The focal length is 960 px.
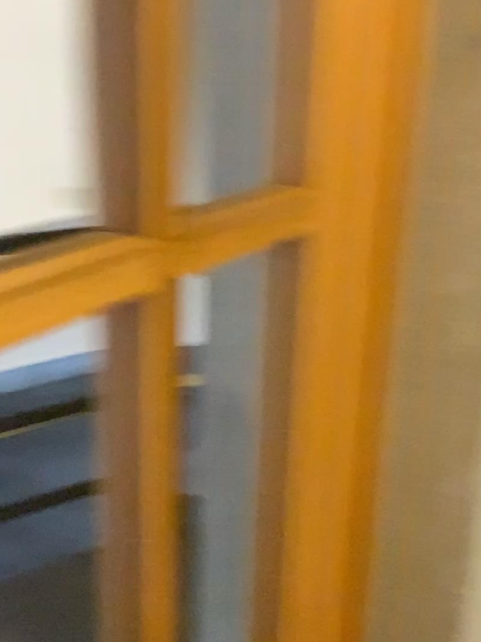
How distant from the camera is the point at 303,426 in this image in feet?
4.71

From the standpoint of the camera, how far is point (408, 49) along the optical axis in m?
1.47

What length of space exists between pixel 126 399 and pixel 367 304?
2.11ft

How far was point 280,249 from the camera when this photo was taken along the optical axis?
130 centimetres

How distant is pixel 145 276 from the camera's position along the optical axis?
0.99 m

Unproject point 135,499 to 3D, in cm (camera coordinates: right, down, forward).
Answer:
(-12, 20, 107)

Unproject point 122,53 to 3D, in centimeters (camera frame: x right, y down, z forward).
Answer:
(-11, -25, 93)

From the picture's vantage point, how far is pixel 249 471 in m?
1.72

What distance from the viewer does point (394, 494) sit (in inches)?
66.2

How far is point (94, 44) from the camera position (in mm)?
925

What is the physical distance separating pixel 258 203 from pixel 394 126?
393 mm

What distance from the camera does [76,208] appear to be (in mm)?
941

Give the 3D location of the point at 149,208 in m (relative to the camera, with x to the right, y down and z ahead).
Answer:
(-0.09, -0.12, 1.00)

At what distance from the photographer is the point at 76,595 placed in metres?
2.51
